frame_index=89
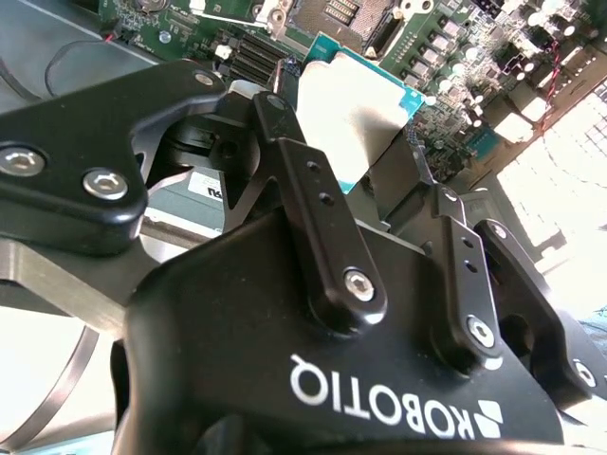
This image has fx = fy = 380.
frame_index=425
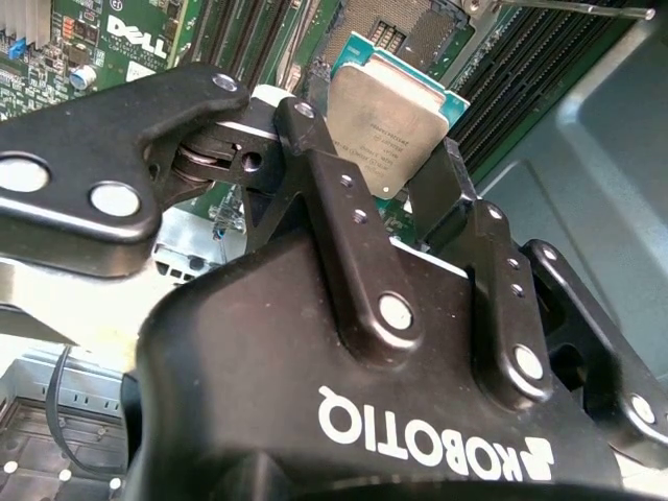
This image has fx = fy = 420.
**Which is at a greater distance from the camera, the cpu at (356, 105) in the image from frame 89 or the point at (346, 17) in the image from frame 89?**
The point at (346, 17) in the image from frame 89 is the more distant one.

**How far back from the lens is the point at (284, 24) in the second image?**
Around 17.4 centimetres.

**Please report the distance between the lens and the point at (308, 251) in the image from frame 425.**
It's 8.3 centimetres away.

